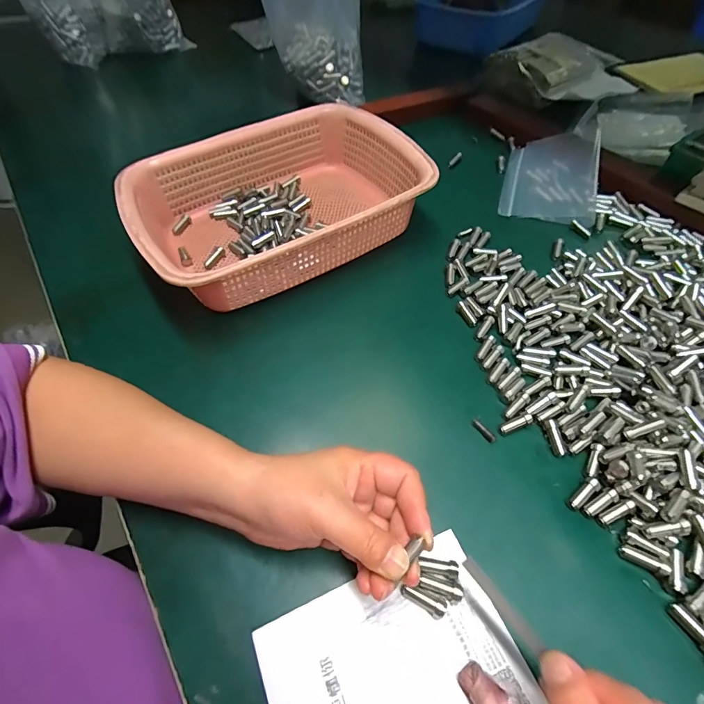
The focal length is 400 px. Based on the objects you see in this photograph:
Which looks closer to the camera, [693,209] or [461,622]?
[461,622]

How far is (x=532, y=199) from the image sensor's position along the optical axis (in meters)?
0.497

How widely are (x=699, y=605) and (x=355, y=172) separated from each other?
530 mm

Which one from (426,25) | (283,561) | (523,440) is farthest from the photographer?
(426,25)

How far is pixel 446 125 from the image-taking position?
613 mm

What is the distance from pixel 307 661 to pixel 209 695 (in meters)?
0.057

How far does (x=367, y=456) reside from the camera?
25.3 cm

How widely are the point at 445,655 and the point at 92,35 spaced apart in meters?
1.149

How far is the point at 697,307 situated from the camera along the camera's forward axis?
35.4 cm

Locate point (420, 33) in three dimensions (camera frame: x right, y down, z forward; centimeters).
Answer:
(14.4, -67.0, 83.4)

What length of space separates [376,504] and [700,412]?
0.267 m

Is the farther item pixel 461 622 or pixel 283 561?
pixel 283 561

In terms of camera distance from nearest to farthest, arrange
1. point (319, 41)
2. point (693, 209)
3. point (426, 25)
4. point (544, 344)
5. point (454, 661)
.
1. point (454, 661)
2. point (544, 344)
3. point (693, 209)
4. point (319, 41)
5. point (426, 25)

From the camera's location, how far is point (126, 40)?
81.4cm

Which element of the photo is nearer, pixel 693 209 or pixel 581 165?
pixel 693 209

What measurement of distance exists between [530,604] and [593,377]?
186 mm

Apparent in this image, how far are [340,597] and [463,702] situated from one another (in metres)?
0.085

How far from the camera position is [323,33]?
23.63 inches

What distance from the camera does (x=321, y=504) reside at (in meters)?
0.218

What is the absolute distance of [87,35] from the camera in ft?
2.636

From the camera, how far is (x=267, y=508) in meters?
0.222

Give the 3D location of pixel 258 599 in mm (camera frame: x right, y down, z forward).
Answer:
(-59, 157, 251)

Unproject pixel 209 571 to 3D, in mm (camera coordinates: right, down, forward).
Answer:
(-94, 145, 262)
